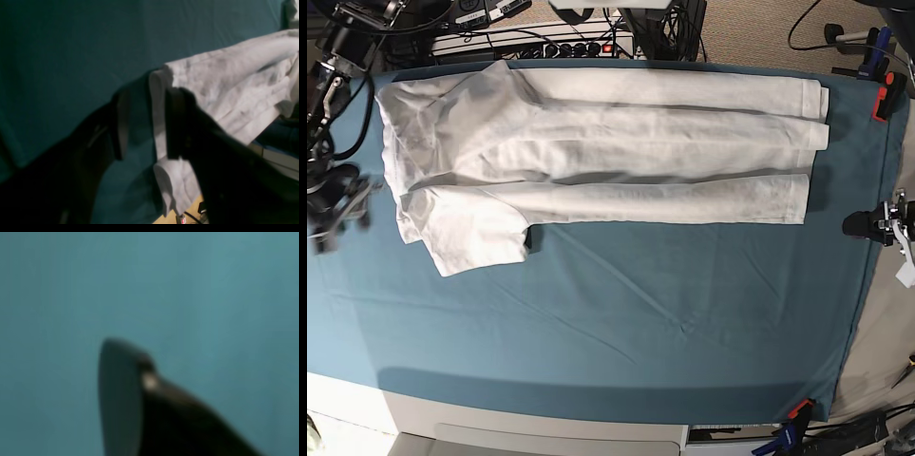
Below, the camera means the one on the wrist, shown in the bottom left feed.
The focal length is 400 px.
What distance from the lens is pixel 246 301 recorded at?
310 millimetres

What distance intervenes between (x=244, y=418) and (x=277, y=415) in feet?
0.092

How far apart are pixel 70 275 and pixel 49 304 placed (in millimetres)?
23

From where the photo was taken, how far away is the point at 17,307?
0.731ft

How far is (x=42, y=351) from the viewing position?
22.8 centimetres

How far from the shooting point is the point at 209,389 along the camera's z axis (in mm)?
286

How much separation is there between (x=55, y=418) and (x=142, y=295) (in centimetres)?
9.6

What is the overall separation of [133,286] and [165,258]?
0.031 meters

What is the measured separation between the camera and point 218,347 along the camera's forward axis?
0.965 feet

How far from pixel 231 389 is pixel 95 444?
10.5 centimetres

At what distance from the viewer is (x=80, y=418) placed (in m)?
0.235

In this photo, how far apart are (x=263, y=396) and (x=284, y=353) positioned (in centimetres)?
3.6

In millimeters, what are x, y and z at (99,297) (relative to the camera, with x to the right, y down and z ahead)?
(-31, -28, 251)

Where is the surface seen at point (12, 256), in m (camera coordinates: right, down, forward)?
(-0.077, -0.051, 0.224)

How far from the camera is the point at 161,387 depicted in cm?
8.7

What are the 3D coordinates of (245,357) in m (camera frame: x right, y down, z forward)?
(0.061, 0.010, 0.305)

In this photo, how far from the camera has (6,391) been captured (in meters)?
0.213

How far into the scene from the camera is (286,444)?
1.025ft
